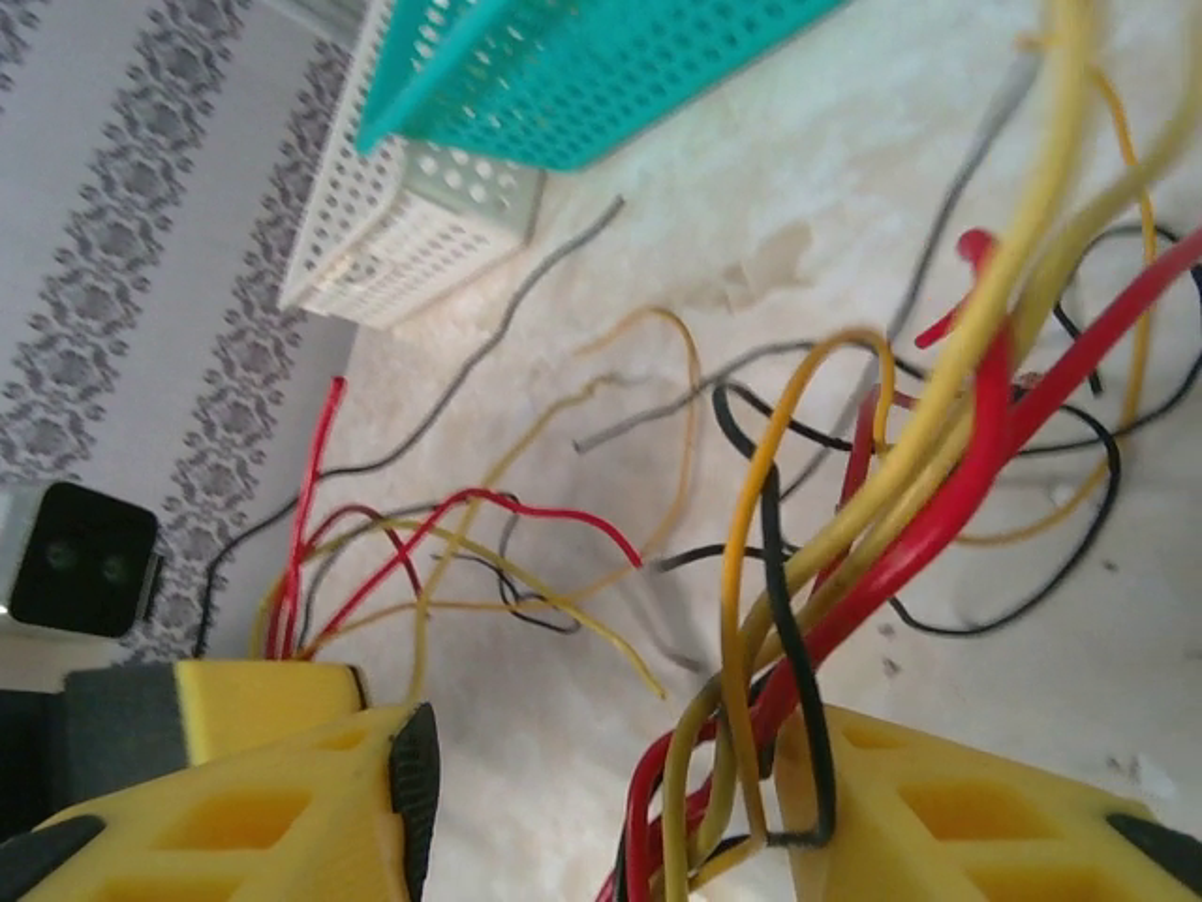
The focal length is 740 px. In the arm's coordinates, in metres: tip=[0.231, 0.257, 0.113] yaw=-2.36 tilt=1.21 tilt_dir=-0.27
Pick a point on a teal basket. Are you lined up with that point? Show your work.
Teal basket: pixel (536, 83)
Where the gripper would land if lowered straight down: (1012, 779)
Error right in the image ≈ -0.089 m
Error up in the image ≈ 0.266 m
Image right, in the arm's axes = (cos(yaw), sin(yaw)) = (cos(-2.36), sin(-2.36)) = (-0.710, -0.704)
Image up, in the arm's axes = (-sin(yaw), cos(yaw)) = (0.704, -0.710)
Move = error right × image right + error up × image up = -0.089 × (-0.710, -0.704) + 0.266 × (0.704, -0.710) = (0.250, -0.126) m
Goal = tip + move = (0.231, 0.257) + (0.250, -0.126) = (0.481, 0.131) m
Length of the move = √(0.250² + (-0.126)²) = 0.280 m
Lined up (within 0.02 m)? 0.280 ≥ 0.02, so no
